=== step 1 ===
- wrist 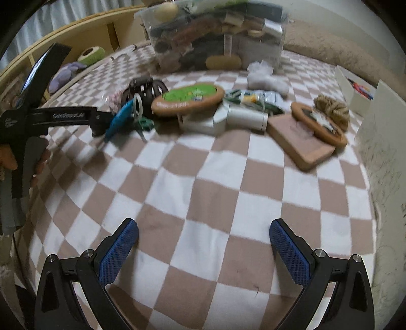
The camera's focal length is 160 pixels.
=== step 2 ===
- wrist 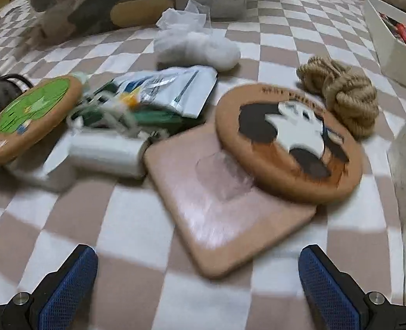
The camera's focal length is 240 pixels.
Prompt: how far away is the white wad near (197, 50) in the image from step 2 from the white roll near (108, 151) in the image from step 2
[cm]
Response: Estimated: 11.2 cm.

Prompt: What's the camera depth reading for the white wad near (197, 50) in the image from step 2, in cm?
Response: Close to 17.7 cm.

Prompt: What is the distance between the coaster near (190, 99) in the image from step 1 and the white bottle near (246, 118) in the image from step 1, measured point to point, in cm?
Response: About 6.8 cm.

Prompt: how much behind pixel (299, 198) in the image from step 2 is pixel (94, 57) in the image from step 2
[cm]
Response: Pixel (94, 57) in the image from step 2 is farther by 12.9 cm.

